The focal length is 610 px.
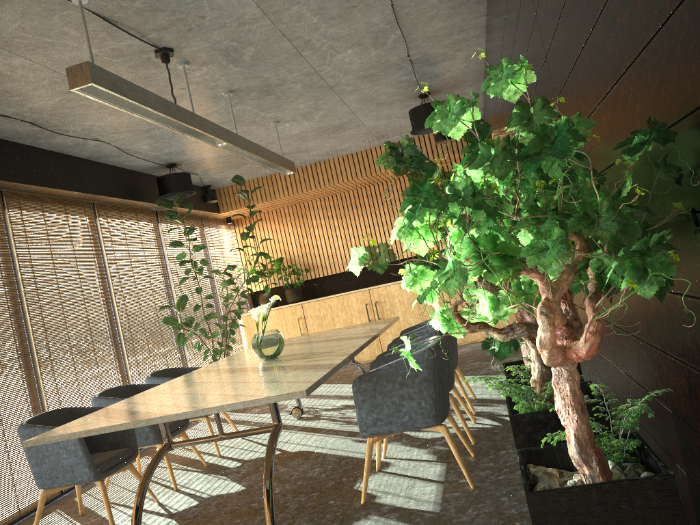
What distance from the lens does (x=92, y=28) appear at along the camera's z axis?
13.5 ft

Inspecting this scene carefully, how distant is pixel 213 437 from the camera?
4.18m

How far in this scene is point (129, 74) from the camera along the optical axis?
497 cm

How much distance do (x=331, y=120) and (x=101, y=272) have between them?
3.38 meters

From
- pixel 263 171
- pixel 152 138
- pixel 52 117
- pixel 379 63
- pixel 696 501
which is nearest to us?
pixel 696 501

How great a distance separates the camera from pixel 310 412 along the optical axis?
7.33 meters

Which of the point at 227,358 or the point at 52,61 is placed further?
the point at 227,358

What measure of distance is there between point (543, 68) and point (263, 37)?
255cm

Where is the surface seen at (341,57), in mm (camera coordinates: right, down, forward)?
(-79, -1901, 5628)

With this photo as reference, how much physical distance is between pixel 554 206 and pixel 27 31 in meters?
3.85

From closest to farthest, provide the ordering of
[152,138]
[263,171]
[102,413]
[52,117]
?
[102,413]
[52,117]
[152,138]
[263,171]

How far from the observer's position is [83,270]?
694 cm

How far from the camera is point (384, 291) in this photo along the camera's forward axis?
34.2ft

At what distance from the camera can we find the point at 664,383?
6.90ft

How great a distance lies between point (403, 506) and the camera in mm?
3798

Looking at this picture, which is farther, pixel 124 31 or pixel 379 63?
pixel 379 63

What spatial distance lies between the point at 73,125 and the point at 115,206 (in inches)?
82.9

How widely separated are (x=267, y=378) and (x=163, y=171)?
17.0 feet

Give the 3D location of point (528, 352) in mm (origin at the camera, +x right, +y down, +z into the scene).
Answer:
(833, 421, 2836)

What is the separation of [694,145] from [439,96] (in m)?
6.59

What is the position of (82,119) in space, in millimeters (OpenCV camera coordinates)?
(-2540, -1359, 5753)

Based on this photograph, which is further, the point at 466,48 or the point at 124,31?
the point at 466,48

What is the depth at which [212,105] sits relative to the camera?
6169 mm
